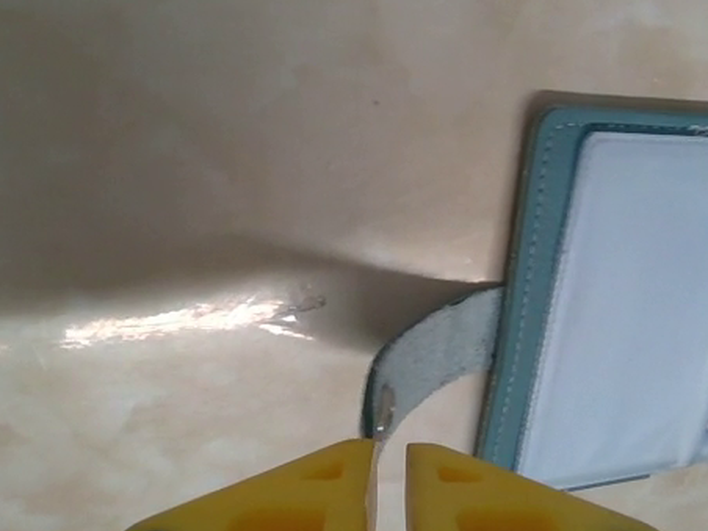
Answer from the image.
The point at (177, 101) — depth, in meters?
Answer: Around 0.11 meters.
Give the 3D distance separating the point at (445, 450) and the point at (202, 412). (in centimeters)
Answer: Best guess: 6 centimeters.
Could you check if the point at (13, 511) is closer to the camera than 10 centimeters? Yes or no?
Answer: no
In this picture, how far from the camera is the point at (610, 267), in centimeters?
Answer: I'd say 14 centimeters.
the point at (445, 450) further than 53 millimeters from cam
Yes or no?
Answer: yes
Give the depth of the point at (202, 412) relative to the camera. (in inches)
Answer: It's 5 inches away.
